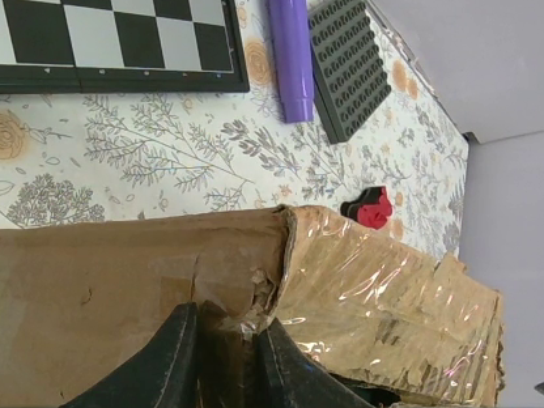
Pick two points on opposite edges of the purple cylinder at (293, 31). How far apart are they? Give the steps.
Real size ≈ 3.1 cm
Endpoints: (272, 34), (308, 30)
Apparent size = √((308 − 272)² + (34 − 30)²) = 36 px
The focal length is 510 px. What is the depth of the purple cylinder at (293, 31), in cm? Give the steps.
Distance from the camera = focal length × real size ÷ apparent size = 510 × 3.1 ÷ 36 = 43.9 cm
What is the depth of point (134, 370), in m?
0.10
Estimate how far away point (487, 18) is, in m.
0.64
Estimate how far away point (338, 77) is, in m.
0.52
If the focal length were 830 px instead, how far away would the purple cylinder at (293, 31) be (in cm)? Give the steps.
Distance from the camera = focal length × real size ÷ apparent size = 830 × 3.1 ÷ 36 = 71.5 cm
